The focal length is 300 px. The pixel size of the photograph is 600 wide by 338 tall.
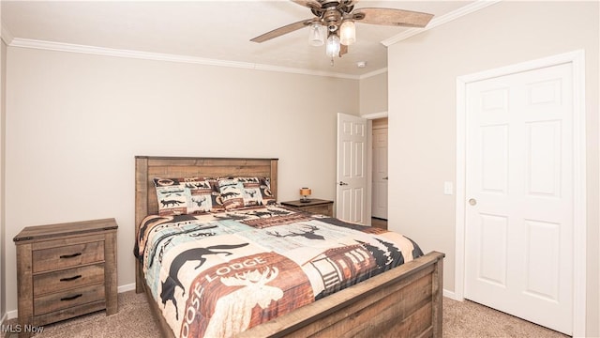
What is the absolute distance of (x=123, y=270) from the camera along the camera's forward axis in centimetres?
310

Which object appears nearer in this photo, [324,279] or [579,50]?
[324,279]

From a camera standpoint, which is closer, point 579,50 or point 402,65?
point 579,50

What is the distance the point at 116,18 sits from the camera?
247 cm

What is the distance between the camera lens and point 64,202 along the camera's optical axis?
285 centimetres

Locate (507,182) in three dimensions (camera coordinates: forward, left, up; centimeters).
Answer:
(247, -173, -11)

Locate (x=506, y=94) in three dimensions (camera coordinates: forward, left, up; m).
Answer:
(2.44, -1.70, 0.61)

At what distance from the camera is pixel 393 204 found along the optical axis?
3.28 metres

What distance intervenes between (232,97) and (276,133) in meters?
0.74

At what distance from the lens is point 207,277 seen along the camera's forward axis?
1.40 metres

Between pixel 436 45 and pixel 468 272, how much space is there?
2154 millimetres

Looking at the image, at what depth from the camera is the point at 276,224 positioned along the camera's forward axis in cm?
240

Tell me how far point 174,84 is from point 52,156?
1.37 metres

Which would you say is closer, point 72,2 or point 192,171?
point 72,2

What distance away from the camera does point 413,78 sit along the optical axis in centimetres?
307

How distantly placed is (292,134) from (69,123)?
2481 millimetres

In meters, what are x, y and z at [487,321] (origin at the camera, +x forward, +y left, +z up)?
(2.37, -1.50, -1.22)

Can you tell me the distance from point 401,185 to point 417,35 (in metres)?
1.54

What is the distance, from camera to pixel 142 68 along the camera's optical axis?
3209 millimetres

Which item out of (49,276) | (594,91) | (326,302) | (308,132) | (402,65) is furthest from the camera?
(308,132)

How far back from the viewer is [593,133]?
1994 millimetres

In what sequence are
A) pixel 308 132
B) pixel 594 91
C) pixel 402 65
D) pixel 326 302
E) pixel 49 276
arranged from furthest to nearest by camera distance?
pixel 308 132 → pixel 402 65 → pixel 49 276 → pixel 594 91 → pixel 326 302

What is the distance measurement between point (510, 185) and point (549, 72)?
2.93 ft
